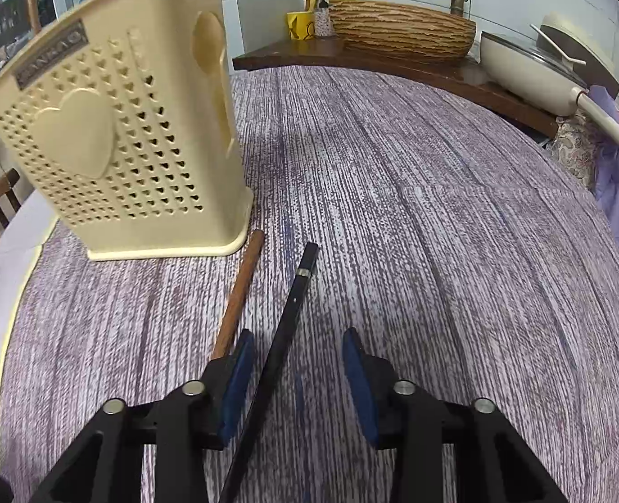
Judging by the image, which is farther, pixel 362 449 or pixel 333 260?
pixel 333 260

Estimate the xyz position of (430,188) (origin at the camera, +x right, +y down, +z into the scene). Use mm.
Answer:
(91, -49, 192)

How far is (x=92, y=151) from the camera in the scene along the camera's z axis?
9.4 centimetres

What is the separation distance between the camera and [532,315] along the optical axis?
0.414ft

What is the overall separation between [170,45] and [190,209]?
84mm

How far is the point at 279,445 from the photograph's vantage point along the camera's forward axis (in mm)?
96

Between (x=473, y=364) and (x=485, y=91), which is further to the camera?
(x=485, y=91)

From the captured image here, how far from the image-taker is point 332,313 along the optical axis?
0.444 feet

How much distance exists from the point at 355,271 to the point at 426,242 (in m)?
0.052

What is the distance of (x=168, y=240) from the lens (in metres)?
0.153

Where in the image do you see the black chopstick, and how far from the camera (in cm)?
[284, 331], 12.8 cm

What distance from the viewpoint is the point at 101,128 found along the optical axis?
8.6cm

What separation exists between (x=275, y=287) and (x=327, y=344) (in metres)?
0.042

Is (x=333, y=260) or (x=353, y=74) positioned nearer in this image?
(x=333, y=260)

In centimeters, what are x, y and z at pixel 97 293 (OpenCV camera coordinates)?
(-14.1, 2.6, 14.4)

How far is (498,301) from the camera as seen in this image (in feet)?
0.441

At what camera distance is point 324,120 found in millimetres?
264

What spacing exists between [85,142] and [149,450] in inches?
5.83
